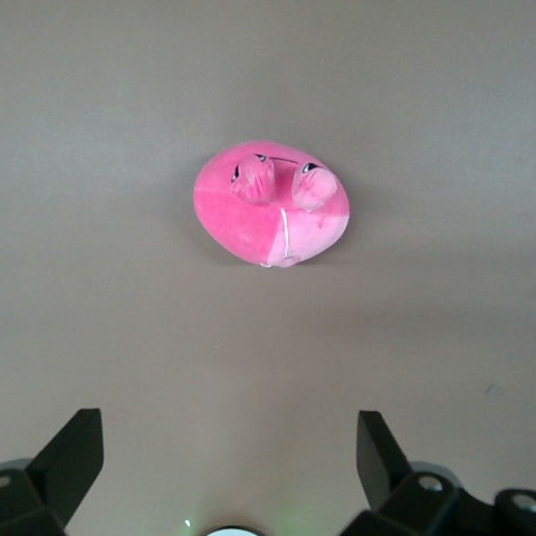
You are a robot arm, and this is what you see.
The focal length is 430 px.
Input: For this image, determine the depth of the toy. A rough figure will do.
Output: It's 47 cm away.
Input: In the wrist-mounted camera's picture, how far above or below the tool's aim does the toy appear? A rough figure will do.
Output: Go 11 cm up.
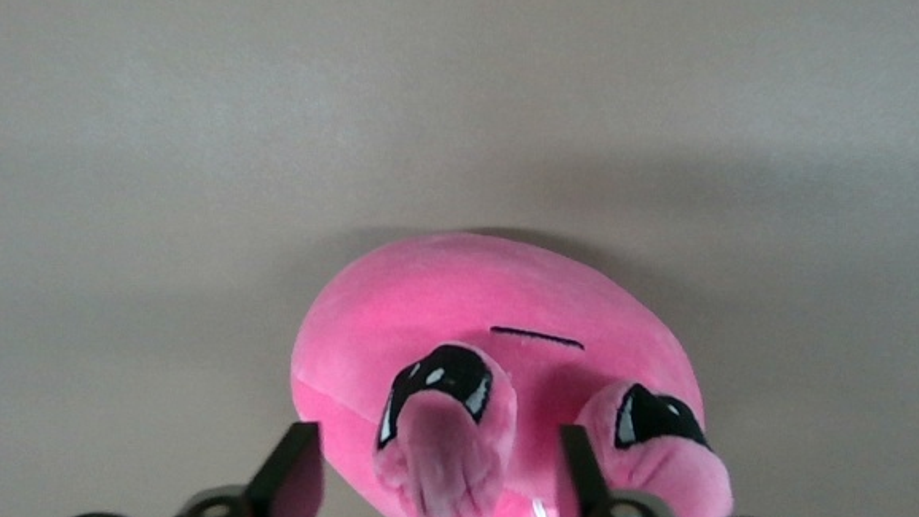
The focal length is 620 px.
Input: For this image, determine the depth of the toy. A rough figure will do.
Output: It's 20 cm away.
Input: In the wrist-mounted camera's picture, how far above or below the tool's aim does the toy appear? A rough figure will do.
Output: Go 2 cm up.
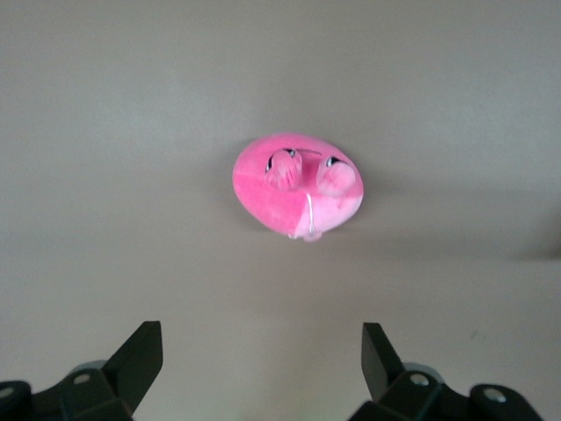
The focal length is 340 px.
Input: For this image, determine the depth of the toy at 296,183. A rough figure will do.
Output: It's 42 cm away.
Input: In the wrist-mounted camera's picture, how far above or below the tool's aim does the toy at 296,183 appear? A rough figure will do.
Output: Go 8 cm up.
